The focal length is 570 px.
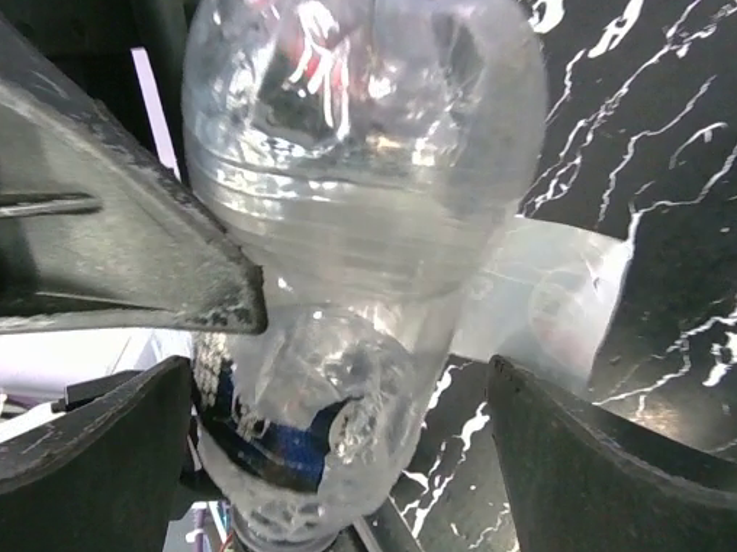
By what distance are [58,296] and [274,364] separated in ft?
0.163

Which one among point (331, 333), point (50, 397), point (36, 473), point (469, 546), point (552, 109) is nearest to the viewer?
point (36, 473)

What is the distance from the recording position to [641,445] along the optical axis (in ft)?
0.288

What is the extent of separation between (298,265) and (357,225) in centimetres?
1.2

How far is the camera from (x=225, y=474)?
0.114 m

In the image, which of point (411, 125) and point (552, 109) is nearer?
point (411, 125)

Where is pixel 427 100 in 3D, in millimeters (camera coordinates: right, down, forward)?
(8, -23, 77)

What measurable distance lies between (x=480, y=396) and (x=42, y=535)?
27.4cm

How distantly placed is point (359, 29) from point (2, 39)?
0.064 metres

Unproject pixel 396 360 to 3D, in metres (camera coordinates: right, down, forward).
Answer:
(0.005, 0.015, 0.102)

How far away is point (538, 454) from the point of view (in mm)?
112

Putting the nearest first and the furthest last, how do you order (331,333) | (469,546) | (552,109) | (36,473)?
(36,473) < (331,333) < (469,546) < (552,109)

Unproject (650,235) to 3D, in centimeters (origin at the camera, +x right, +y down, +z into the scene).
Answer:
(13.6, -1.9, 27.9)

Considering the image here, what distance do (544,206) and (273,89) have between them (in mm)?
268

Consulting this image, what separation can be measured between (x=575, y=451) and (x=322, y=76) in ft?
0.235

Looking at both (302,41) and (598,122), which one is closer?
(302,41)

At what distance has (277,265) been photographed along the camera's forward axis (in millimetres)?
89

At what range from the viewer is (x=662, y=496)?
0.227 feet

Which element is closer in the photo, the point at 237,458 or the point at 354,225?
the point at 354,225

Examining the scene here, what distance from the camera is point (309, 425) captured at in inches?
4.01

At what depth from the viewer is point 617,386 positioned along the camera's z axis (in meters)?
0.272

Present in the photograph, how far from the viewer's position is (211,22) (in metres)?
0.083

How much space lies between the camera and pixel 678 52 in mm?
291
